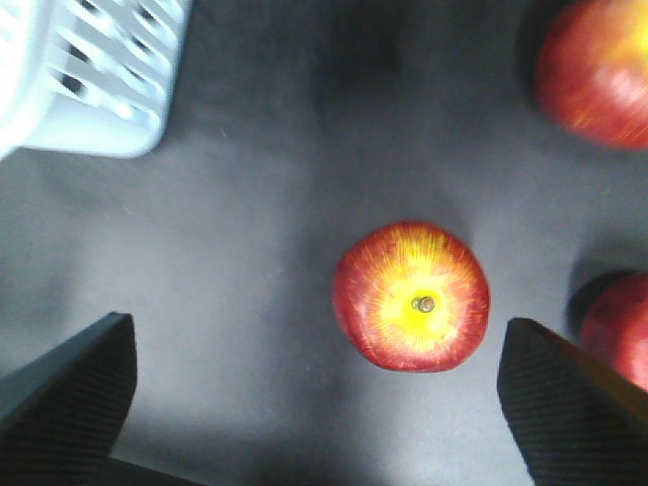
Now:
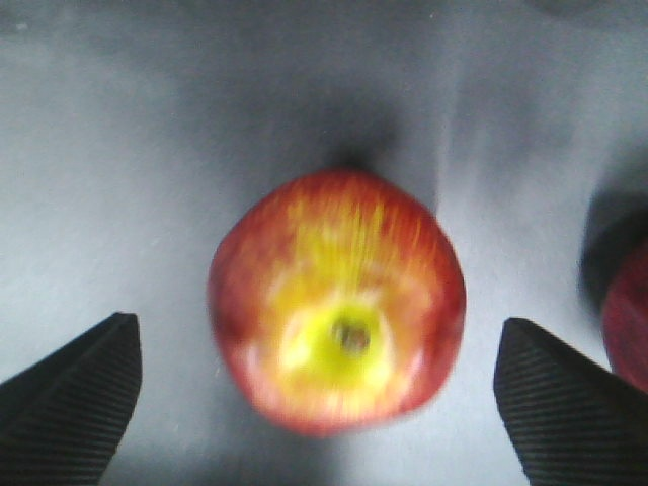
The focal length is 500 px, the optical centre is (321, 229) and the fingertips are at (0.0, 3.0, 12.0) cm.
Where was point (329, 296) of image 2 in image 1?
[413, 278]
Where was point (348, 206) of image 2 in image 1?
[425, 232]
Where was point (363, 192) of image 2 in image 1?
[433, 228]
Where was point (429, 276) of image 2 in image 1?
[469, 274]
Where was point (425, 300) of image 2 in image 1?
[467, 287]
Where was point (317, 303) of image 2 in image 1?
[406, 281]
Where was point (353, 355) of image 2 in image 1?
[424, 314]
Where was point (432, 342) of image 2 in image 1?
[471, 313]
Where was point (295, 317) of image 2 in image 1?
[393, 287]
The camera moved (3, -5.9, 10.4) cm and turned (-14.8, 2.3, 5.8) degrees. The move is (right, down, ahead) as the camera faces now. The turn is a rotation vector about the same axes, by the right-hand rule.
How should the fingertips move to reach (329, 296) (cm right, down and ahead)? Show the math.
In image 1: (413, 278)
Lens distortion: small
Without the rotation = (413, 278) rotated by (14.8, -2.3, -5.8) degrees = (391, 140)
Parallax in y = 140 - 296 = -156 px
Pixels from centre = 140 - 229 = -89 px
Depth = (focal length * move down - pixels from centre * move ahead) / parallax = (500 * (-5.9) - (-89) * 10.4) / (-156) = (-2950 - (-925.6)) / (-156) = -2024.4 / (-156) = 13.0 cm
Right of the camera = (x - centre x) * depth / focal length = (329 - 321) * 13.0 / 500 = 0.2 cm
Down from the camera = (y - centre y) * depth / focal length = (296 - 229) * 13.0 / 500 = 1.7 cm
From the fingertips = (right, down, depth) - fingertips = (0.2, 1.7, 13.0) - (0.0, 3.0, 12.0) = (0.2, -1.3, 1.0) cm
Between the fingers? maybe
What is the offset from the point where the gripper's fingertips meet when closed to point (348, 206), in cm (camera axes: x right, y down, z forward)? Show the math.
In image 1: (425, 232)
Lens distortion: small
Without the rotation = (425, 232) rotated by (14.8, -2.3, -5.8) degrees = (401, 91)
Parallax in y = 91 - 206 = -115 px
Pixels from centre = 91 - 229 = -138 px
Depth = (focal length * move down - pixels from centre * move ahead) / parallax = (500 * (-5.9) - (-138) * 10.4) / (-115) = (-2950 - (-1435.2)) / (-115) = -1514.8 / (-115) = 13.2 cm
Right of the camera = (x - centre x) * depth / focal length = (348 - 321) * 13.2 / 500 = 0.7 cm
Down from the camera = (y - centre y) * depth / focal length = (206 - 229) * 13.2 / 500 = -0.6 cm
From the fingertips = (right, down, depth) - fingertips = (0.7, -0.6, 13.2) - (0.0, 3.0, 12.0) = (0.7, -3.6, 1.2) cm
Between the fingers? no
